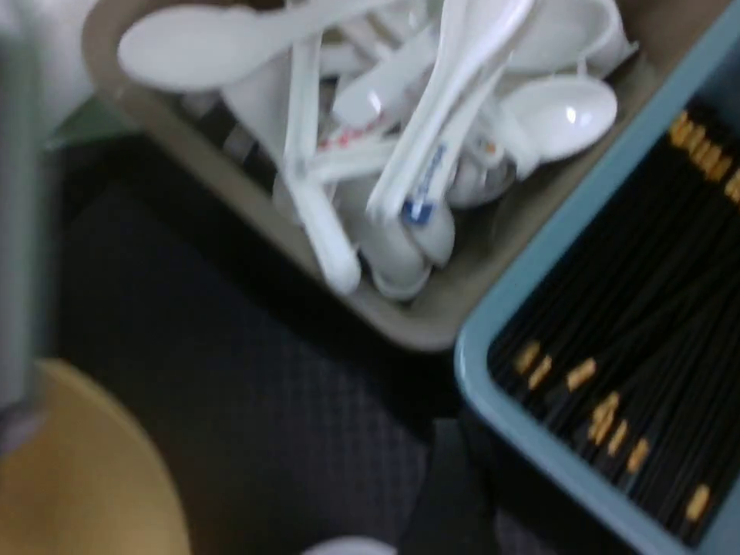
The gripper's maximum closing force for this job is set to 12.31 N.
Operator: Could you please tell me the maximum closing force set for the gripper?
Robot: The gripper's maximum closing force is set to 12.31 N.
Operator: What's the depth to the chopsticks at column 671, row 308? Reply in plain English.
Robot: It's roughly 42.2cm from the lens.
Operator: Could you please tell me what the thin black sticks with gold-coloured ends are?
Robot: Chopsticks
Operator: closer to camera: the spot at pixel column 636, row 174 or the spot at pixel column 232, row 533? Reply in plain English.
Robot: Should be the spot at pixel column 232, row 533.
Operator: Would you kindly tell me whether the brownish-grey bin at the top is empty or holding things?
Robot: It is holding things.
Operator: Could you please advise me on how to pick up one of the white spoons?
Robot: Grip a single spoon by its handle and lift it slowly so the others don't get tangled or fall out.
